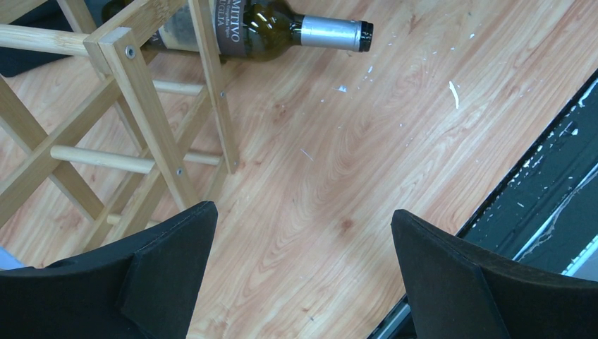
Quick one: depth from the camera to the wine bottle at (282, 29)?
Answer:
Roughly 29.3 centimetres from the viewpoint.
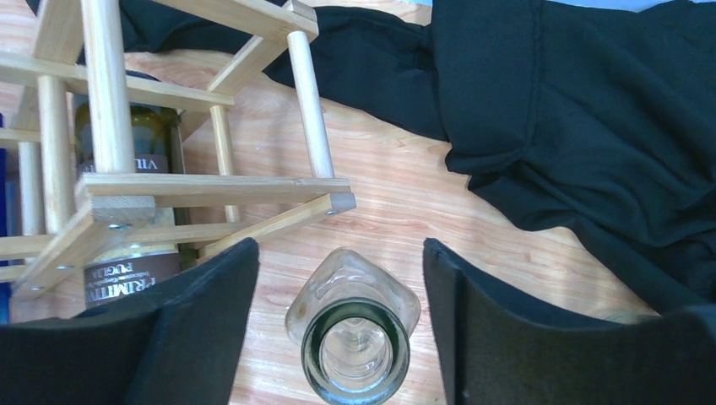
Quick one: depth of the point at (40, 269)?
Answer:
Roughly 19.3 centimetres from the viewpoint.
